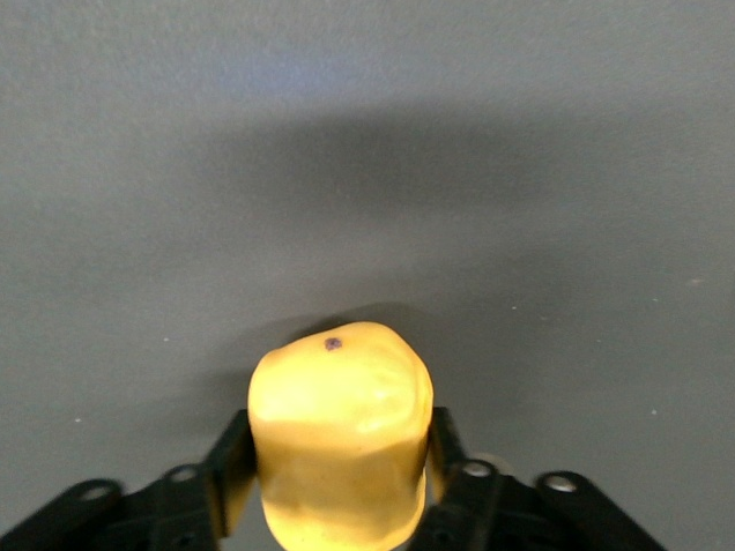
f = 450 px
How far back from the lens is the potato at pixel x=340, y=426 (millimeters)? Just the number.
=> 128
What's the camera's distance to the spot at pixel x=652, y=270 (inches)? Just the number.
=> 6.6
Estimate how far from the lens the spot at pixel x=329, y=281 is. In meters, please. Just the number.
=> 0.157
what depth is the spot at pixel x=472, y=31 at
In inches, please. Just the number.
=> 5.1
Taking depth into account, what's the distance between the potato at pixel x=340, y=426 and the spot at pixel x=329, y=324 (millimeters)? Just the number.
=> 45
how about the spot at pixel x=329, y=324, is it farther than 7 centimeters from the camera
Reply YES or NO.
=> YES
